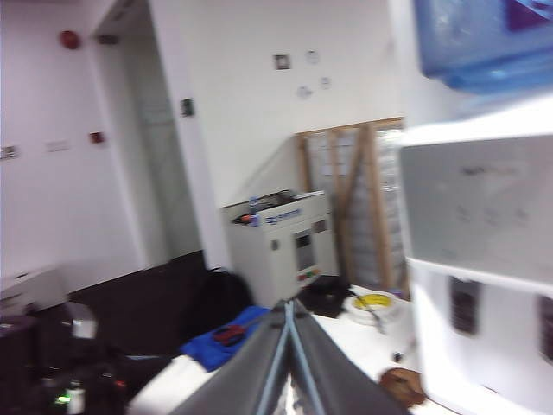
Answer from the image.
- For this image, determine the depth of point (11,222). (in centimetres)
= 328.0
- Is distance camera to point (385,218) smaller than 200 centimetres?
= no
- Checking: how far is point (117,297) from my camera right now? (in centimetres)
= 326.5
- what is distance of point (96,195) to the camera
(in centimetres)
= 356.0
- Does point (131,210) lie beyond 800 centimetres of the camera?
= no
